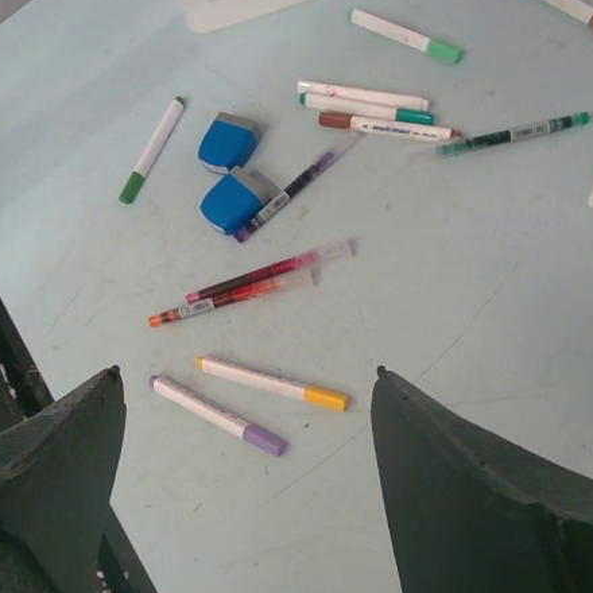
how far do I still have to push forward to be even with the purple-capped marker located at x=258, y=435 0.119 meters.
